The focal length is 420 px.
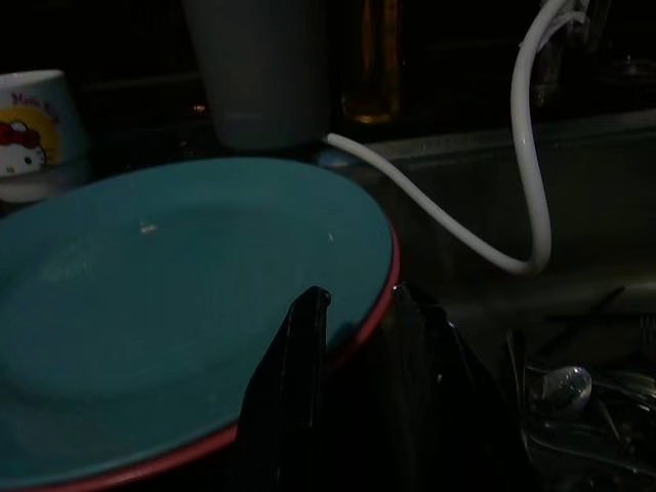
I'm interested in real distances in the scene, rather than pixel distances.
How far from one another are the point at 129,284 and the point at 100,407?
82mm

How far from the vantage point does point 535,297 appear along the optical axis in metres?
0.495

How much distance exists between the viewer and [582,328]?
1.530ft

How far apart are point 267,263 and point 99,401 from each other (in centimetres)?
9.2

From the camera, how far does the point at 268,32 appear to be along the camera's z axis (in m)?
0.322

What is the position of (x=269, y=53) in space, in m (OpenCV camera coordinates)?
(-0.050, -0.151, 0.330)

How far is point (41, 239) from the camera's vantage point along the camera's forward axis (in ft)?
0.764

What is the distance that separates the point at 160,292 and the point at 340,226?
93 millimetres

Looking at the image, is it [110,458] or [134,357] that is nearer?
[110,458]

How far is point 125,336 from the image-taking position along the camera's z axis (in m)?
0.173

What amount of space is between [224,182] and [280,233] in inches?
2.87

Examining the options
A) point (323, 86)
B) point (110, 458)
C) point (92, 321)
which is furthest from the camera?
point (323, 86)

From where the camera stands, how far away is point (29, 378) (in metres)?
0.154

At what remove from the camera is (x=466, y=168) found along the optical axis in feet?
1.362

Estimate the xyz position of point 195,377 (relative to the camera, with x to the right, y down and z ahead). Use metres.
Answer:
(-0.049, 0.047, 0.147)

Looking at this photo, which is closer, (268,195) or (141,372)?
(141,372)

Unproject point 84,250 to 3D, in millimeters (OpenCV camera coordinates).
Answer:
(-140, 4, 235)

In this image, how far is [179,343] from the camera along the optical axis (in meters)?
0.166

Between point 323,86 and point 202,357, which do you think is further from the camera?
point 323,86

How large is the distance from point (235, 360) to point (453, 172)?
329 mm

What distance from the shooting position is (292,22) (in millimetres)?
326

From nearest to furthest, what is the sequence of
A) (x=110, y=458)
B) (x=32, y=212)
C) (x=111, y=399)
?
(x=110, y=458) < (x=111, y=399) < (x=32, y=212)

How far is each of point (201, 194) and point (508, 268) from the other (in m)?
0.235
